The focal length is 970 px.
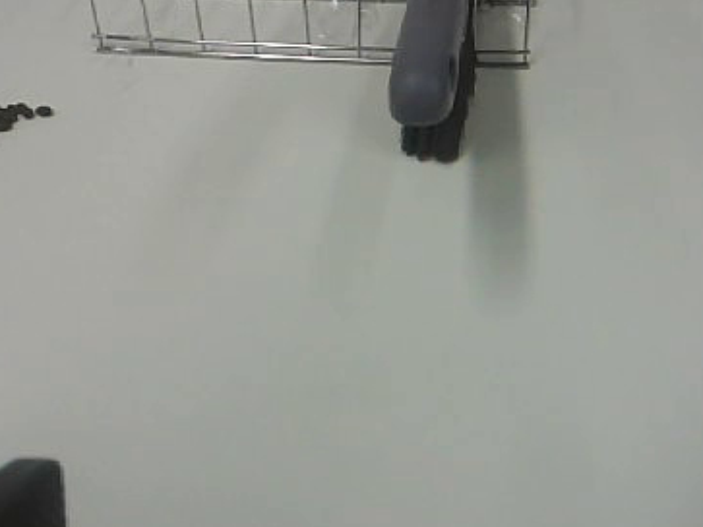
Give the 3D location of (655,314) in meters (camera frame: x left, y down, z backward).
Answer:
(-0.152, 0.026, -0.479)

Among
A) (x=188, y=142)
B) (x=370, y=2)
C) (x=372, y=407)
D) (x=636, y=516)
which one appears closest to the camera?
(x=636, y=516)

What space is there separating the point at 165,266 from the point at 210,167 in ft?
0.28

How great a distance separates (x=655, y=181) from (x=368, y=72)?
20.3 cm

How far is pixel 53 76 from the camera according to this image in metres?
0.65

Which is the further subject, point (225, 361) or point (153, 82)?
point (153, 82)

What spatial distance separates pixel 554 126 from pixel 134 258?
10.34 inches

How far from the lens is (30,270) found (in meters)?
0.52

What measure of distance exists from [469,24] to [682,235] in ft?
0.75

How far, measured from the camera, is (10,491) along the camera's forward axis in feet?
0.35

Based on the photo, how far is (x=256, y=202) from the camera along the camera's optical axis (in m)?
0.56

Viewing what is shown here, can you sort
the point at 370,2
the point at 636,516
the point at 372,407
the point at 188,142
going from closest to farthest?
1. the point at 636,516
2. the point at 372,407
3. the point at 188,142
4. the point at 370,2

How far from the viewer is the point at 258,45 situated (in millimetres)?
670

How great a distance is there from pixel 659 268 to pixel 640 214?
43mm

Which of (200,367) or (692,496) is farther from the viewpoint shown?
(200,367)

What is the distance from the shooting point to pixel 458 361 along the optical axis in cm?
46.5

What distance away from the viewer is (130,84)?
0.65 metres

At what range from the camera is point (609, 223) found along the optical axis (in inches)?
20.78

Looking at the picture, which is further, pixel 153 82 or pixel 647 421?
pixel 153 82

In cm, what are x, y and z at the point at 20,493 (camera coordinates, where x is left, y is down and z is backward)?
(3.5, 2.5, -10.6)

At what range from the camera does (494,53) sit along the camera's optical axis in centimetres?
65.1

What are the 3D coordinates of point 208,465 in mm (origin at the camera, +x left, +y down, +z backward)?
(63, 89, -430)

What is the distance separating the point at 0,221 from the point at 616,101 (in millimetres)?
374
